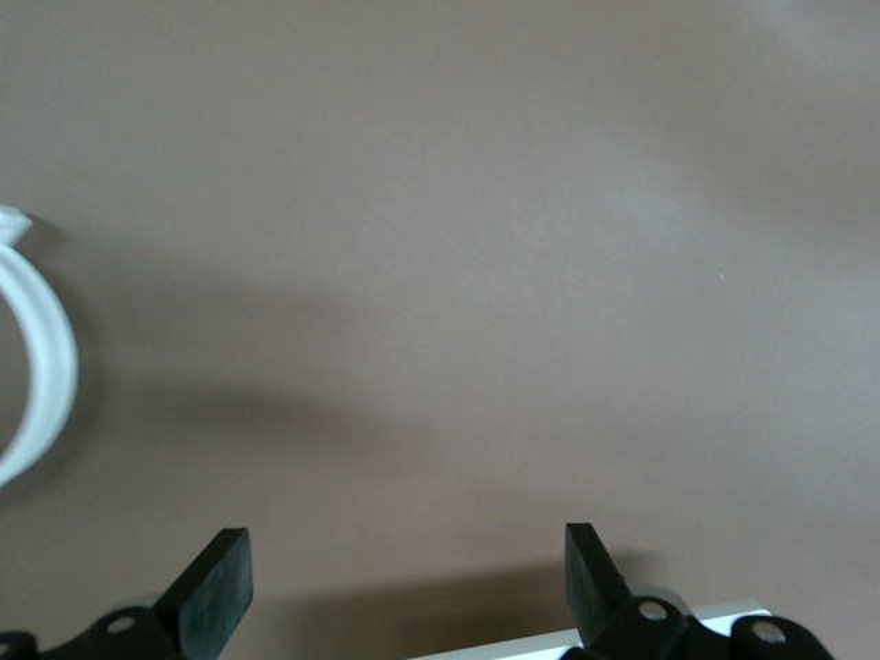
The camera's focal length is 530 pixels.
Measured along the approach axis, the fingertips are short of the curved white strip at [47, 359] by 10.4 cm.
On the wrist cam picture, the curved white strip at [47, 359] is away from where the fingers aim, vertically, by 4.2 cm up.
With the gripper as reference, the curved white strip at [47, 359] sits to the left.
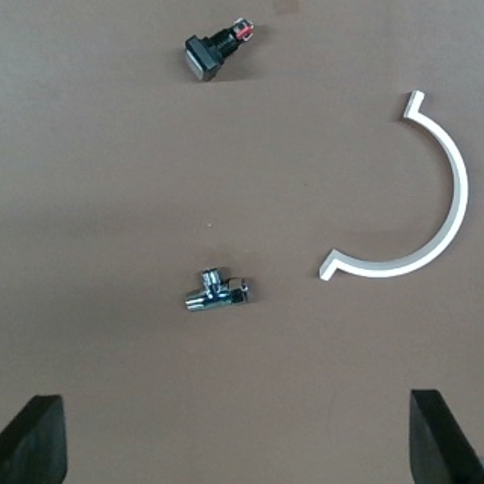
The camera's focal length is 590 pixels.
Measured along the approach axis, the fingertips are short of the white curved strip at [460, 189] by 37.1 cm.
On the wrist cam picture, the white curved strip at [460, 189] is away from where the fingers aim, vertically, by 2.6 cm up.
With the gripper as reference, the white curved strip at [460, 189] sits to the right.
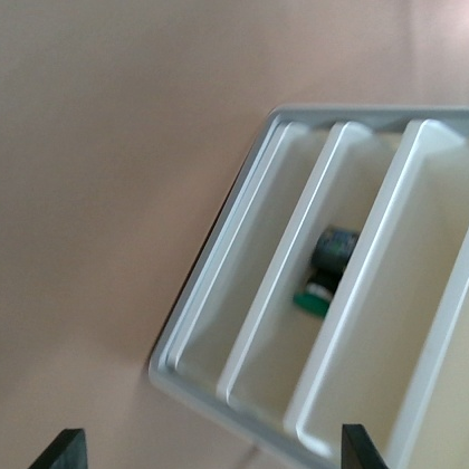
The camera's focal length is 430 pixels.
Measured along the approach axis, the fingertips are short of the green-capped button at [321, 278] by 21.6 cm.
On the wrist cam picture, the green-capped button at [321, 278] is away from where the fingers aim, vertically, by 3.9 cm up.
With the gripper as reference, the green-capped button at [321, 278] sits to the right.
